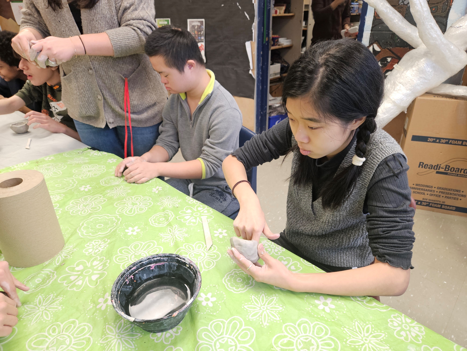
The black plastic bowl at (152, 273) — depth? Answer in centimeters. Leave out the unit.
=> 67.1
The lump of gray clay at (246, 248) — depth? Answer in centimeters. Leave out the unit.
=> 67.5
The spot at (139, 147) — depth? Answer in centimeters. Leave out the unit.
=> 142.9
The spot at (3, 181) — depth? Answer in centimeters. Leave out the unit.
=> 73.1
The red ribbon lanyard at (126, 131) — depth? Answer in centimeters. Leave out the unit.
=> 129.2
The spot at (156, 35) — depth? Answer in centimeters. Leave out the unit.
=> 115.2
